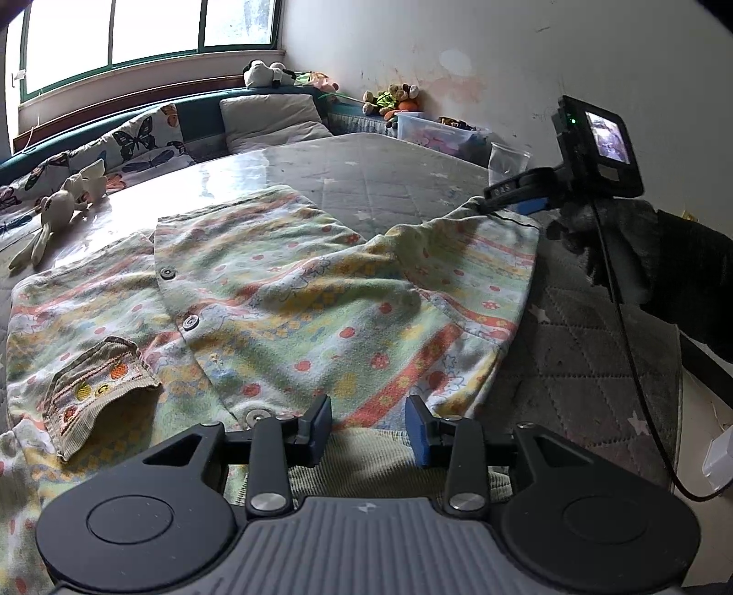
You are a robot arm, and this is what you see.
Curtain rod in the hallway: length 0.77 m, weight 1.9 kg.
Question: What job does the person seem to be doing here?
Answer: Folding or spreading out a shirt.

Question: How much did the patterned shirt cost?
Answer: Can't tell from the photo.

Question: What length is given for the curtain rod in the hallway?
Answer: 0.77 m

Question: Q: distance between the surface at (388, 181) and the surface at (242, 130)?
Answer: The distance is about 59.9 in.

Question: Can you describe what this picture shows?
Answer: A pastel patterned button-up shirt lies on a grey quilted bed with star shapes, with black gripper jaws in front, another hand-held gripper holding the cloth at the right, and pillows and soft toys in the background.

